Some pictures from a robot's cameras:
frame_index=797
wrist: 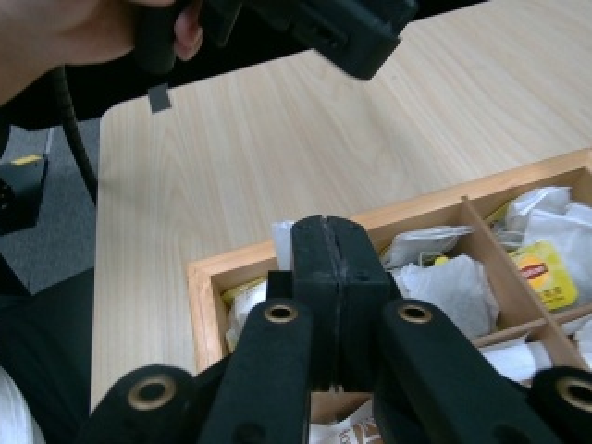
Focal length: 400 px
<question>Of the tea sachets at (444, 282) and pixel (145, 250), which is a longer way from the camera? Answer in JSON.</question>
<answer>{"estimate": "pixel (145, 250)"}</answer>
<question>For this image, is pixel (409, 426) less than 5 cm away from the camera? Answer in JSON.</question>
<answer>{"estimate": false}</answer>
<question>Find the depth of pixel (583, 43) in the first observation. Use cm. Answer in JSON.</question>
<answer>{"estimate_cm": 39.8}</answer>
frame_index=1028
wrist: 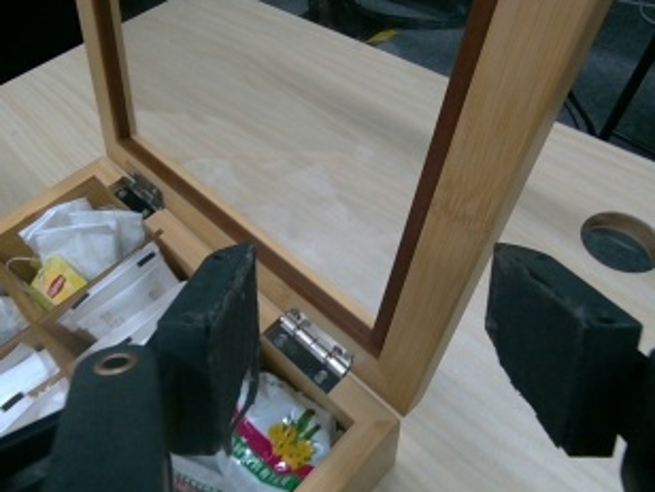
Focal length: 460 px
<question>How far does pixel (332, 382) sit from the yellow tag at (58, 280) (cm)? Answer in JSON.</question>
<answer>{"estimate_cm": 15.6}</answer>
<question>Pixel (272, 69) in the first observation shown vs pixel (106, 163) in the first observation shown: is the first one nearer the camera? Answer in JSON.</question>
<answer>{"estimate": false}</answer>
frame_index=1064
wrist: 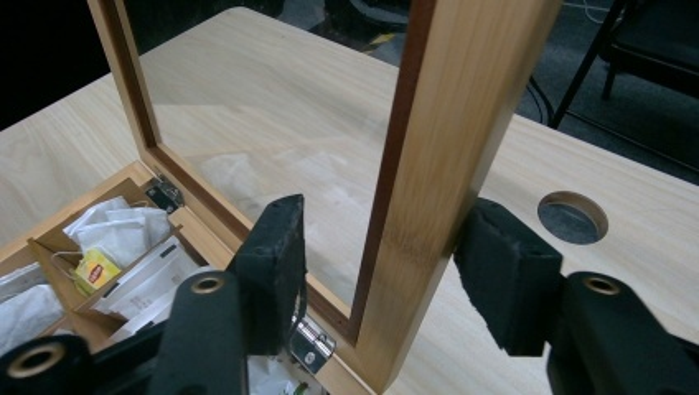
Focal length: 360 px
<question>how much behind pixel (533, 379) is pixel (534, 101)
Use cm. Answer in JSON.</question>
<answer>{"estimate_cm": 104.9}</answer>
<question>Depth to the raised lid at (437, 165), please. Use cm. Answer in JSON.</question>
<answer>{"estimate_cm": 7.3}</answer>
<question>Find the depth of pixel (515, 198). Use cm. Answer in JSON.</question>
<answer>{"estimate_cm": 29.4}</answer>
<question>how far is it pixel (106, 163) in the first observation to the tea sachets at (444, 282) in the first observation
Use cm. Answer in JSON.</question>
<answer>{"estimate_cm": 32.6}</answer>
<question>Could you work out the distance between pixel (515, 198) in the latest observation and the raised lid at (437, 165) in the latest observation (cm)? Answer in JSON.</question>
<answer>{"estimate_cm": 25.1}</answer>
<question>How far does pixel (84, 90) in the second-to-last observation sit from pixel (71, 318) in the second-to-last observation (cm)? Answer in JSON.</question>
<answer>{"estimate_cm": 32.4}</answer>
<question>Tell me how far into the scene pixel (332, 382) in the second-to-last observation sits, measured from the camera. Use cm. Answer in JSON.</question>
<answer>{"estimate_cm": 18.5}</answer>
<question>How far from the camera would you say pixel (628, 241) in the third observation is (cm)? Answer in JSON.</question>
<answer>{"estimate_cm": 26.2}</answer>
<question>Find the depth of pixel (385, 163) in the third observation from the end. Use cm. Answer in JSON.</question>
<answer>{"estimate_cm": 33.3}</answer>
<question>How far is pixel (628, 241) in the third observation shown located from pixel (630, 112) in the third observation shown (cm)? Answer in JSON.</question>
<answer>{"estimate_cm": 120.2}</answer>
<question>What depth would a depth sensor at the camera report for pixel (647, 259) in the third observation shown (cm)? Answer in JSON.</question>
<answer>{"estimate_cm": 25.2}</answer>
